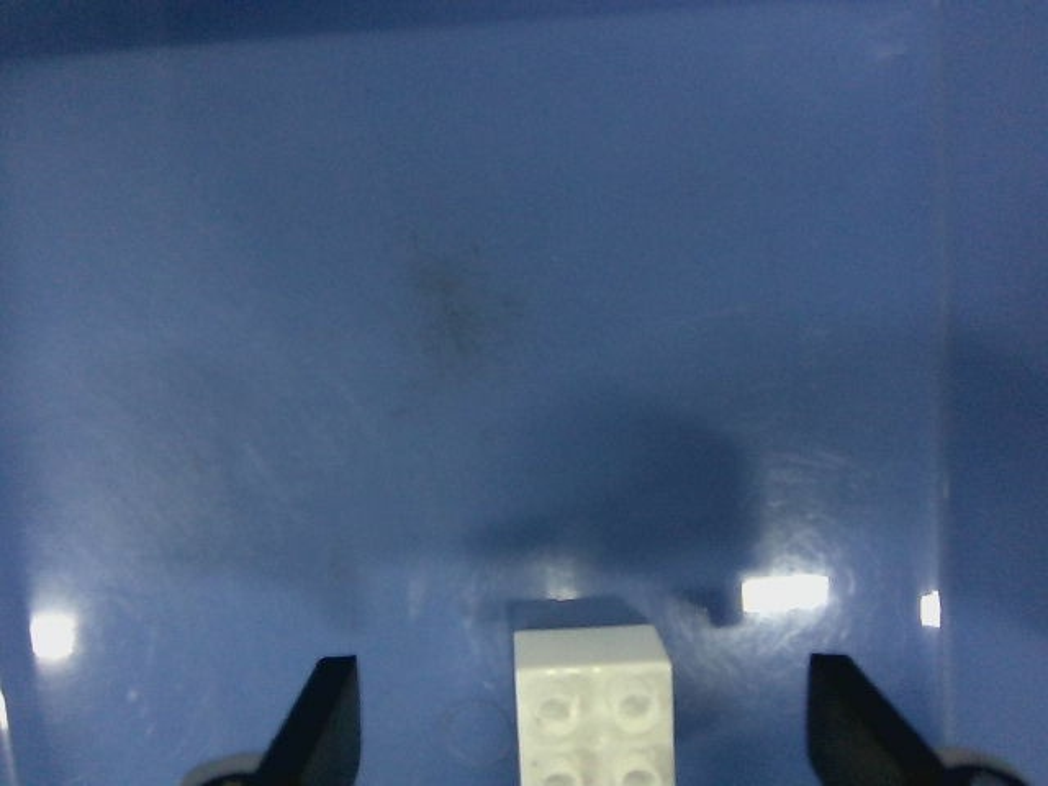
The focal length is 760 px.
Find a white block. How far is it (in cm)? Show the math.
Position in the image: (595, 686)
Edge pixels: (517, 708), (671, 705)
Size in the image = sqrt((671 - 517)^2 + (708 - 705)^2) = 154 px
Physical size ≈ 3.3 cm
Distance = focal length * physical size / size in the image = 760 * 3.3 / 154 = 16.3 cm
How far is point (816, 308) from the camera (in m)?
0.173
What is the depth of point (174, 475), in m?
0.175
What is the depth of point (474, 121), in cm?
16.7
